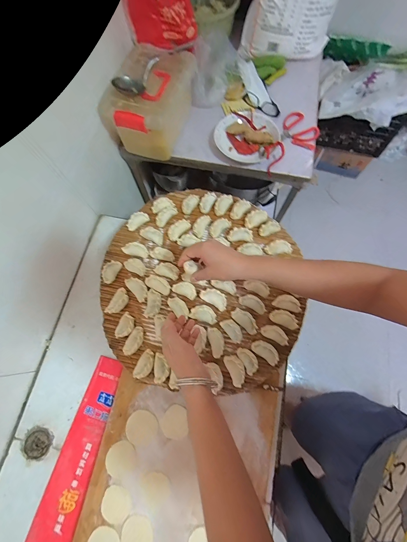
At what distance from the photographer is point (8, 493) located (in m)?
0.517

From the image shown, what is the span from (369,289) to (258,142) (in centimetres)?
55.2

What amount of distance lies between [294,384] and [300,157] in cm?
107.7

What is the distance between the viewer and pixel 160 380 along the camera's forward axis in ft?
1.492

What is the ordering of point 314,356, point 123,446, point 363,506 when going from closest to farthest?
point 363,506
point 123,446
point 314,356

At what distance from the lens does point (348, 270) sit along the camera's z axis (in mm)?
357

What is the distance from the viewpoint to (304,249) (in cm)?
209.3

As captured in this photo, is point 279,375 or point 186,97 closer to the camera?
point 279,375

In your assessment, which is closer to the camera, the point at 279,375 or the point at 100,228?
the point at 279,375

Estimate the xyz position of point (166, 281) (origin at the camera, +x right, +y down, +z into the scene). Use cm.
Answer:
(-8.2, 2.4, 52.2)

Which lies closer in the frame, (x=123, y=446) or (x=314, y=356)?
(x=123, y=446)

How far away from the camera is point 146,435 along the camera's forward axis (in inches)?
20.68

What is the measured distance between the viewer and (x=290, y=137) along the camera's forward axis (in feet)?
2.471

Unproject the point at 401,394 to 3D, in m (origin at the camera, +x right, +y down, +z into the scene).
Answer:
(0.952, 0.595, 1.131)

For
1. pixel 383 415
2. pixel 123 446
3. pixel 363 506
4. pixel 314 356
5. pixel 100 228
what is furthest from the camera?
pixel 314 356

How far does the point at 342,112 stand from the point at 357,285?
124.7 cm

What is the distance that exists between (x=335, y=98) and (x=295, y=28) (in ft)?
1.933

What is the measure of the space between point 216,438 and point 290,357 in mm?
1118

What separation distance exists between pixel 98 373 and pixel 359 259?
233.2 centimetres

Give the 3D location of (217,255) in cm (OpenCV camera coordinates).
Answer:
(2.3, -2.6, 38.4)

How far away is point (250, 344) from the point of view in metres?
0.488

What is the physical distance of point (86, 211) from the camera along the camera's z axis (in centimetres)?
65.7

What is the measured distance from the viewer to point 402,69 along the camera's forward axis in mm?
1202
